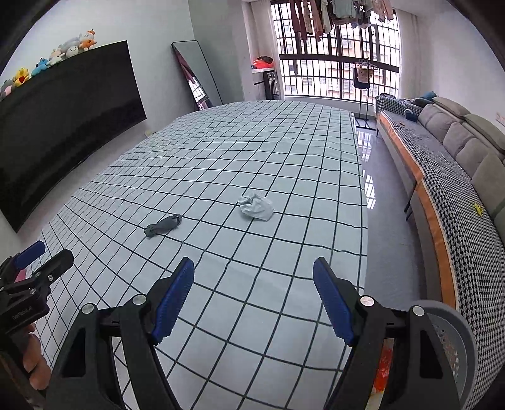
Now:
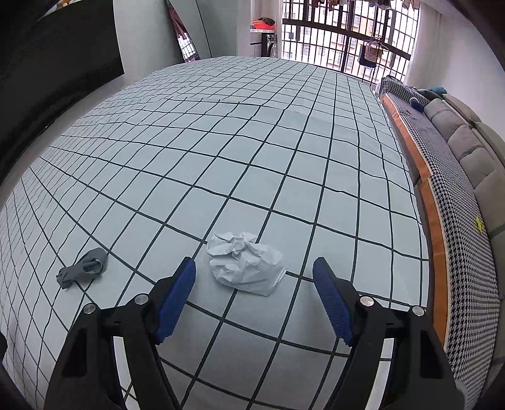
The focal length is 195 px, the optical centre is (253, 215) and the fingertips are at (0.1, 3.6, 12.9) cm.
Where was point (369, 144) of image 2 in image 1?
[332, 154]
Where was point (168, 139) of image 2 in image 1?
[208, 165]
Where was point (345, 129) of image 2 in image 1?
[316, 147]
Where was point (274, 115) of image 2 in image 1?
[271, 146]
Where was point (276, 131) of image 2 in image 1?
[272, 156]
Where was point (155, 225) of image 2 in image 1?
[209, 202]
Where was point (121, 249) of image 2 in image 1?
[189, 214]
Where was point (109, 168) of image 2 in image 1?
[170, 182]
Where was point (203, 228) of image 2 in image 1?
[236, 199]
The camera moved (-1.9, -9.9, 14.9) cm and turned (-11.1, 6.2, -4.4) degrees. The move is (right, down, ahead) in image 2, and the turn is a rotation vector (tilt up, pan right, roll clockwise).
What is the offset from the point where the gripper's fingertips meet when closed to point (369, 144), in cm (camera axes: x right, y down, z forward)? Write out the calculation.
Match in image 1: (332, 154)
Lens distortion: too large to triangulate
Estimated depth ≈ 23.1 cm
Right of the camera ≈ 16.8 cm
Down from the camera ≈ -10.3 cm
From the fingertips = (right, down, depth) - fingertips = (16.8, -10.3, 23.1) - (0.1, 3.6, 12.9) = (16.7, -13.9, 10.2) cm
Would closing now pinch that exact spot? no
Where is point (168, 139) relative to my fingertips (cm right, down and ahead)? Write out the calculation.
Match in image 1: (208, 165)
Lens distortion: too large to triangulate
Estimated depth ≈ 23.0 cm
Right of the camera ≈ -11.6 cm
Down from the camera ≈ -10.3 cm
From the fingertips = (right, down, depth) - fingertips = (-11.6, -10.3, 23.0) - (0.1, 3.6, 12.9) = (-11.7, -13.9, 10.1) cm
Would closing now pinch that exact spot? no
